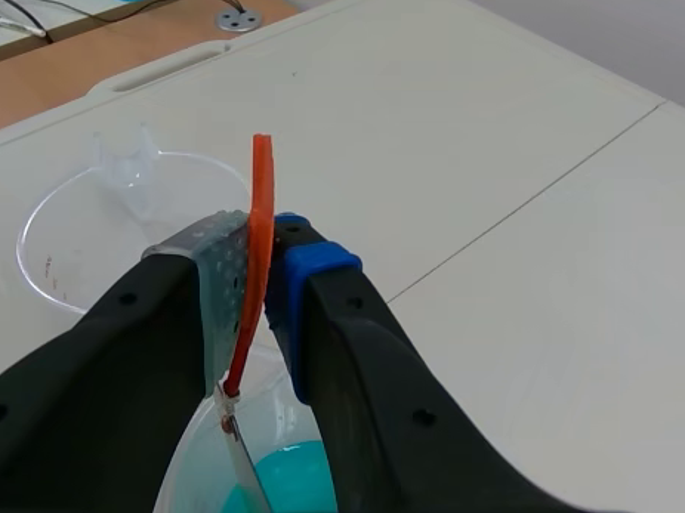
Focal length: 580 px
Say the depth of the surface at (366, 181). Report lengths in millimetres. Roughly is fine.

about 382 mm

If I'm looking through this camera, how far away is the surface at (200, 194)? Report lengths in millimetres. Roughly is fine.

about 365 mm

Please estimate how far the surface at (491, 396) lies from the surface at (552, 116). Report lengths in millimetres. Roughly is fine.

about 242 mm

